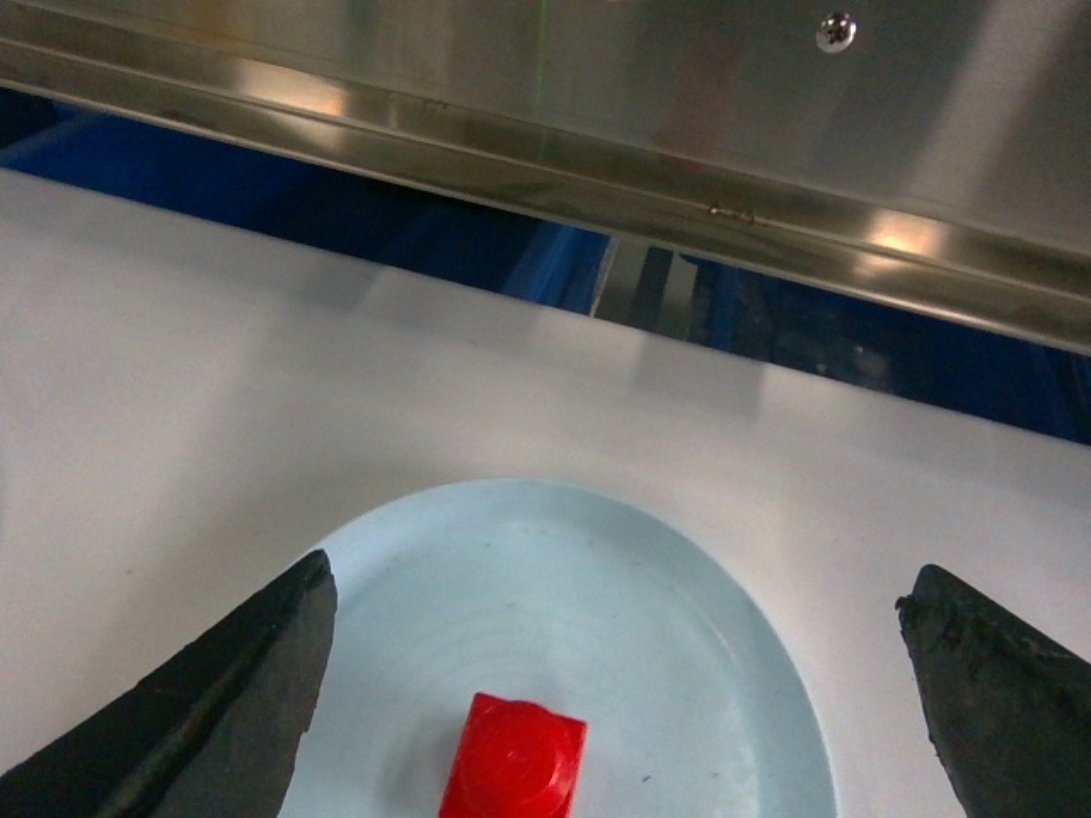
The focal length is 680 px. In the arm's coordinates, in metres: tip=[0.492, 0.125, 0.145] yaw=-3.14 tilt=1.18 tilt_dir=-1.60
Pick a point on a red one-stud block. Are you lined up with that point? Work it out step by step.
Red one-stud block: pixel (515, 762)
Where the gripper would land if it went straight down: (569, 707)
Gap right in the image ≈ -0.012 m
Gap up in the image ≈ -0.013 m
Image right, in the arm's axes = (cos(yaw), sin(yaw)) = (cos(-3.14), sin(-3.14)) = (-1.000, -0.002)
Image up, in the arm's axes = (-sin(yaw), cos(yaw)) = (0.002, -1.000)
Move = gap right * image right + gap up * image up = -0.012 * (-1.000, -0.002) + (-0.013) * (0.002, -1.000) = (0.012, 0.013) m
New position = tip + move = (0.492, 0.125) + (0.012, 0.013) = (0.504, 0.138) m
Distance to move = sqrt(0.012^2 + 0.013^2) = 0.018 m
Lined up (within 0.02 m)? 0.018 < 0.02, so yes
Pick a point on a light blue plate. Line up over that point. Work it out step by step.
Light blue plate: pixel (682, 629)
Where the gripper would land if it went straight down: (569, 707)
Gap right in the image ≈ 0.043 m
Gap up in the image ≈ 0.040 m
Image right, in the arm's axes = (cos(yaw), sin(yaw)) = (cos(-3.14), sin(-3.14)) = (-1.000, -0.002)
Image up, in the arm's axes = (-sin(yaw), cos(yaw)) = (0.002, -1.000)
Move = gap right * image right + gap up * image up = 0.043 * (-1.000, -0.002) + 0.040 * (0.002, -1.000) = (-0.043, -0.040) m
New position = tip + move = (0.492, 0.125) + (-0.043, -0.040) = (0.449, 0.085) m
Distance to move = sqrt((-0.043)^2 + (-0.040)^2) = 0.059 m
Lined up to begin with (within 0.02 m)? 0.059 >= 0.02, so no
